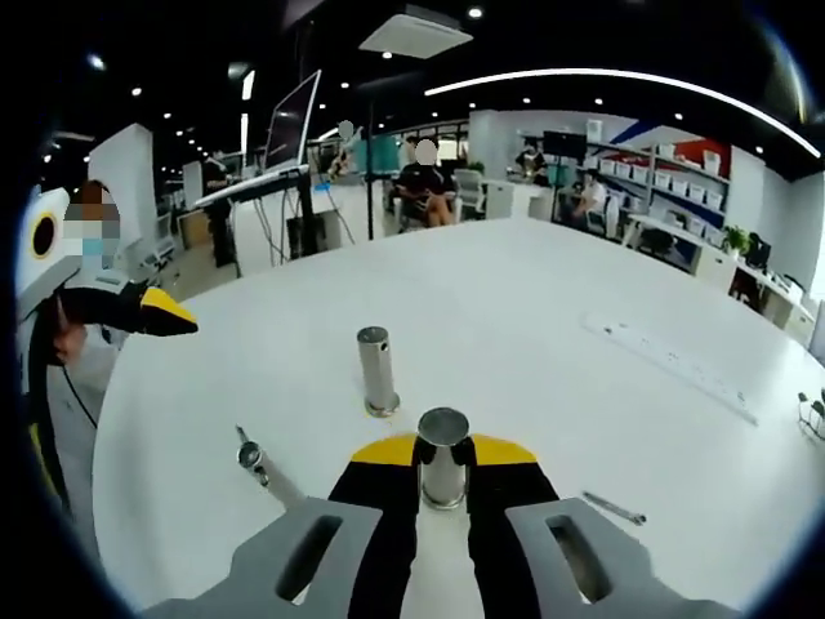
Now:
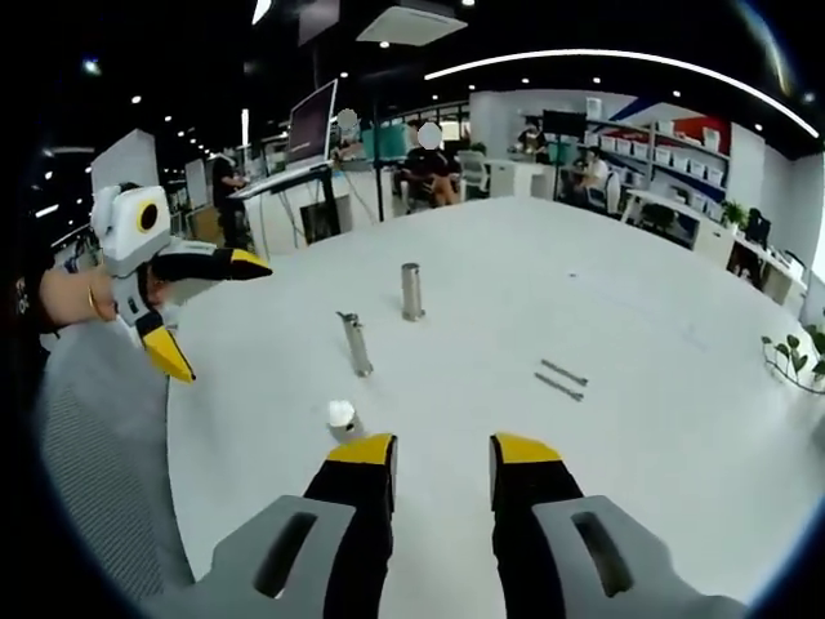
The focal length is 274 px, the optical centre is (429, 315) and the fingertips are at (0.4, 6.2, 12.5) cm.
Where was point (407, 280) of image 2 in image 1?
[371, 358]
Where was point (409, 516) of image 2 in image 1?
out of view
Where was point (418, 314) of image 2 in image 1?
[389, 405]
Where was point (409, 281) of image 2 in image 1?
[373, 360]
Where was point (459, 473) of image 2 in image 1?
out of view
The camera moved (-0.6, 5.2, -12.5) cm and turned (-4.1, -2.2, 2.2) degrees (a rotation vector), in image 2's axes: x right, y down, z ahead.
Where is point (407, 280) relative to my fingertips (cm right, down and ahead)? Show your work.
Same point in image 1: (371, 358)
Lens distortion: small
Without the rotation = (371, 358) rotated by (4.1, 2.2, -2.2) degrees = (384, 340)
Shift in y = 340 - 280 = 60 px
Pixels from centre = 340 - 315 = 25 px
Depth = (focal length * move down - pixels from centre * move ahead) / shift = (274 * 5.2 - 25 * (-12.5)) / 60 = (1424.8 - (-312.5)) / 60 = 1737.3 / 60 = 29.0 cm
Right of the camera = (x - centre x) * depth / focal length = (407 - 429) * 29.0 / 274 = -2.3 cm
Down from the camera = (y - centre y) * depth / focal length = (280 - 315) * 29.0 / 274 = -3.7 cm
Offset = (right, down, depth) - fingertips = (-2.3, -3.7, 29.0) - (0.4, 6.2, 12.5) = (-2.7, -9.9, 16.5) cm
Between the fingers? no
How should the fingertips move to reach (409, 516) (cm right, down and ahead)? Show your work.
Same point in image 1: out of view, so can't triangulate
Estimated depth: about 14.0 cm
Right of the camera: about -1.3 cm
Down from the camera: about 12.9 cm
Offset = (right, down, depth) - fingertips = (-1.3, 12.9, 14.0) - (0.4, 6.2, 12.5) = (-1.7, 6.7, 1.5) cm
Between the fingers? no
